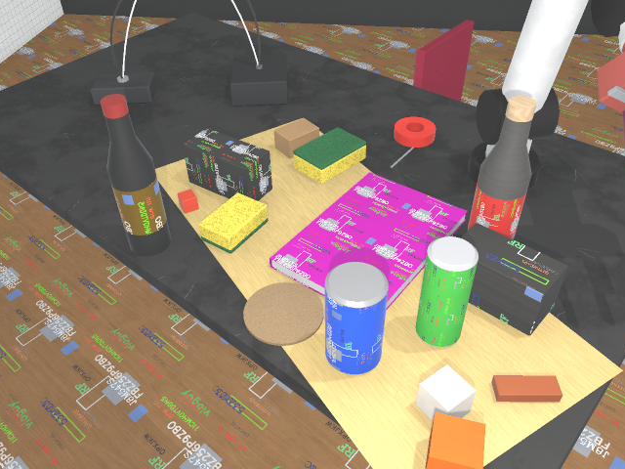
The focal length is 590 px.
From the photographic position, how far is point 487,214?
2.444ft

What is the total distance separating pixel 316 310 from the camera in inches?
29.15

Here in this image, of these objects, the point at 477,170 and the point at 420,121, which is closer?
the point at 477,170

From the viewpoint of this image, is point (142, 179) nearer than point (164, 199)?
Yes

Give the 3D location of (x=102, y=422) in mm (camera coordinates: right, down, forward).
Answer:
(-596, 532, 1636)

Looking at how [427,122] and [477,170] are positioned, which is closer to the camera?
[477,170]

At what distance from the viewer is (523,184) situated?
2.336ft

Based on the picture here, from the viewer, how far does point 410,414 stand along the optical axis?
633mm

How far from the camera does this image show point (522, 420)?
2.058ft

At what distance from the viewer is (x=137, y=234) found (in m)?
0.80

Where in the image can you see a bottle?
(505, 172)

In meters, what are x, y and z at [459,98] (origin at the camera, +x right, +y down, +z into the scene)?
(0.647, -0.600, 2.615)

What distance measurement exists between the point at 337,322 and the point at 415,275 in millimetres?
207

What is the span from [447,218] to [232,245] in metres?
0.31

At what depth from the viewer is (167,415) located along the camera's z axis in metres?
1.65

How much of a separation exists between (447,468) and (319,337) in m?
0.22

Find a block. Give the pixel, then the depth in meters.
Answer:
[526, 388], 0.640 meters

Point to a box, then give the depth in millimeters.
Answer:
(228,165), 874 millimeters

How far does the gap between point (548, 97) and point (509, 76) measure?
7.2 cm

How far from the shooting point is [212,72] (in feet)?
4.13

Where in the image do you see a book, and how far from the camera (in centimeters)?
(370, 234), 82.7 centimeters
